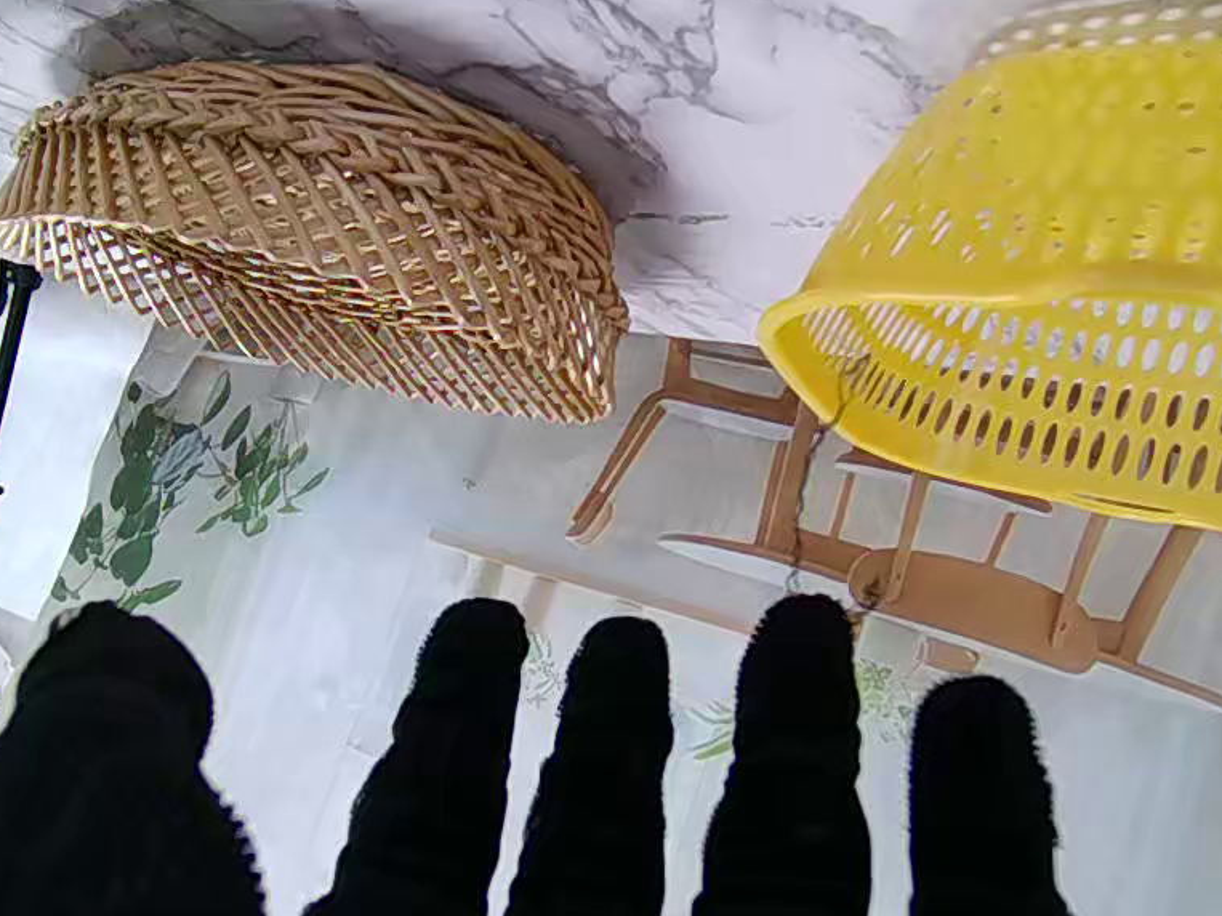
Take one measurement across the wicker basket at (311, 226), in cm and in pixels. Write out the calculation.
True size ≈ 24.3 cm
Edge pixels: (17, 137), (619, 290)
Size in the image = √((619 − 17)² + (290 − 137)²) = 621 px
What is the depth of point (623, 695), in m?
0.127
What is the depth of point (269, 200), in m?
0.268
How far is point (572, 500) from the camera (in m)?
0.800
